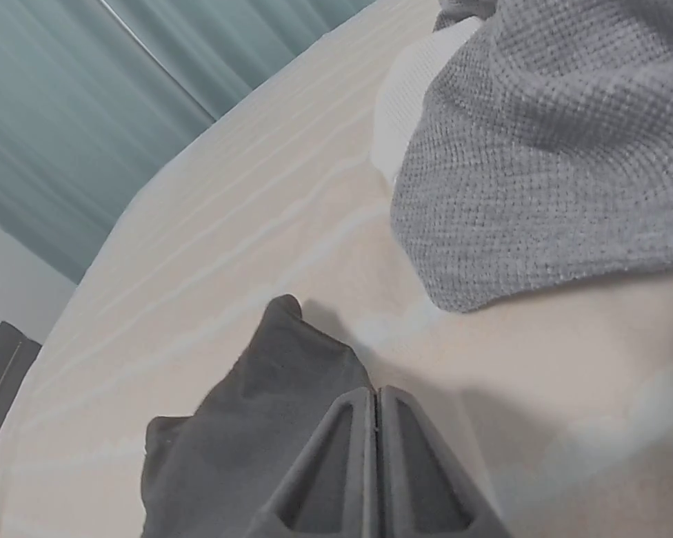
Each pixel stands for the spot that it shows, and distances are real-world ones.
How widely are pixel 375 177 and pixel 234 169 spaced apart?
300 mm

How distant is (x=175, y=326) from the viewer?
0.965ft

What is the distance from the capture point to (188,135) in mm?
1382

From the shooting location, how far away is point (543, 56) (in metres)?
0.085

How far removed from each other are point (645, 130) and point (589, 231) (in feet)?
0.104

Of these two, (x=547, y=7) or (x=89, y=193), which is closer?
(x=547, y=7)

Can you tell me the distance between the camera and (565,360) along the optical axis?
10.0 cm

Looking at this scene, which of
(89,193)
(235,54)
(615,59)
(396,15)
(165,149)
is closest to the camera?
(615,59)

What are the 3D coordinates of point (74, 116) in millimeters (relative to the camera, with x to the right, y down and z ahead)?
(-1217, -641, 1332)

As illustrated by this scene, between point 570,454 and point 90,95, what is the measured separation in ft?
5.941

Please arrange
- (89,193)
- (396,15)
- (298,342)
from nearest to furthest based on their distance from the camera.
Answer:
(298,342) < (396,15) < (89,193)

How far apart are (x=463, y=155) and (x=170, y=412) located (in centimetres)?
23.6

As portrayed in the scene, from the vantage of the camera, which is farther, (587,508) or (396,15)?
(396,15)

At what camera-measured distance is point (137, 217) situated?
0.803 metres

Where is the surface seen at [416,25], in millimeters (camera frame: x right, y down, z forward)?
(95, -295, 366)

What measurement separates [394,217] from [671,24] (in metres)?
0.128

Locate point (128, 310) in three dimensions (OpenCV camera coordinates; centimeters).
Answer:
(-25.1, 5.6, 40.5)

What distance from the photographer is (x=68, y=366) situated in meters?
0.460

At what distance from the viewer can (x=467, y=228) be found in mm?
117

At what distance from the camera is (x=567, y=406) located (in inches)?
3.63

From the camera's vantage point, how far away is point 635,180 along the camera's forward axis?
77mm

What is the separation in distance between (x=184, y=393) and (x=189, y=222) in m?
0.275

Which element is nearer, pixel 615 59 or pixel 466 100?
pixel 615 59
